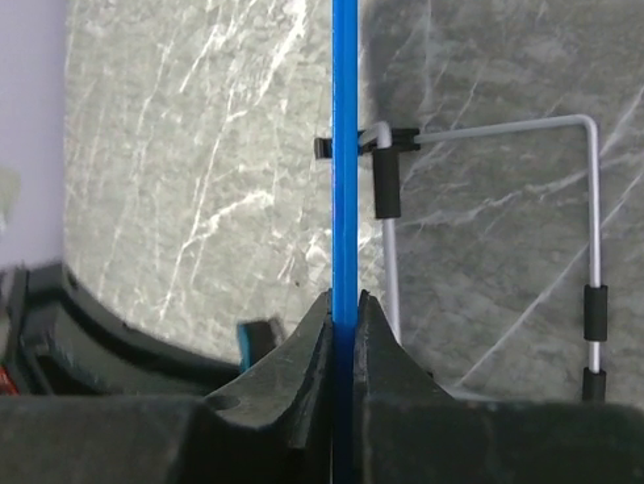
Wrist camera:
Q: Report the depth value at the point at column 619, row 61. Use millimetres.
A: 218 mm.
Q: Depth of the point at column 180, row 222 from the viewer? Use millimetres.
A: 528 mm.
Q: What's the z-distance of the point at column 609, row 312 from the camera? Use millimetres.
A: 234 mm.
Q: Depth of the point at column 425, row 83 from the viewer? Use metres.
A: 0.297 m.
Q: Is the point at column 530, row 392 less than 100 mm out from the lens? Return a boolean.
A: False
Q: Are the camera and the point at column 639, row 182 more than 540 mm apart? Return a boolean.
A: False
